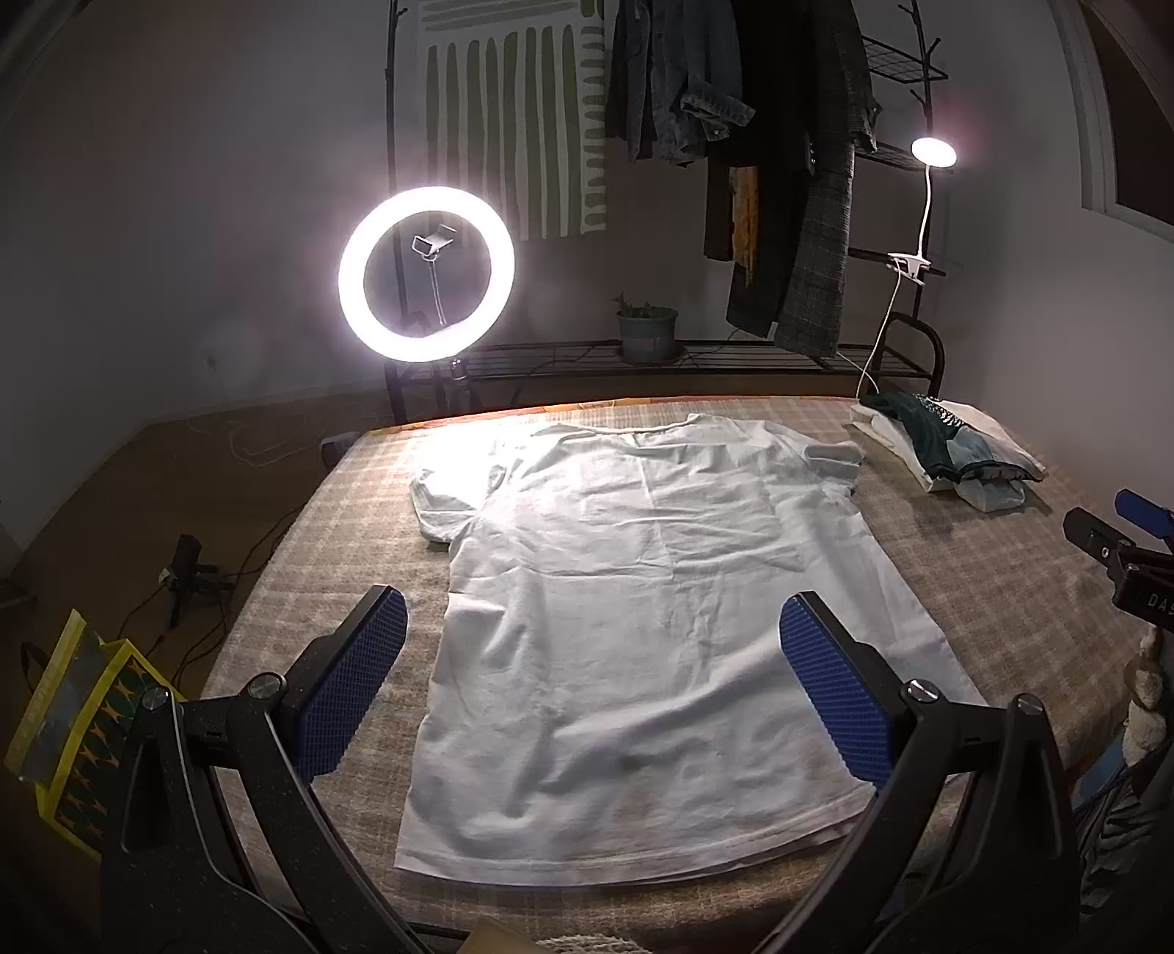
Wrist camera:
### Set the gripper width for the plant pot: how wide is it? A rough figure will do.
Roughly 5 in.

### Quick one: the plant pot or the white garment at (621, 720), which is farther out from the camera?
The plant pot is deeper.

